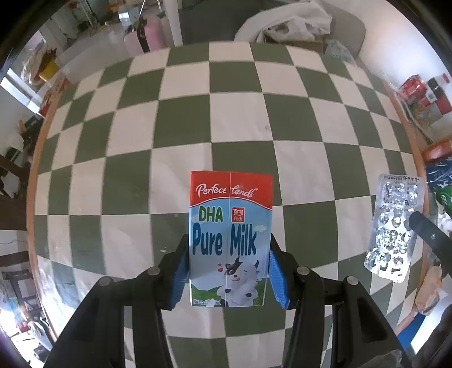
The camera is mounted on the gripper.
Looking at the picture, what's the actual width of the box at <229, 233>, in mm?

Just about 47 millimeters.

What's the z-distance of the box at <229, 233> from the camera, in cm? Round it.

10 centimeters, roughly.

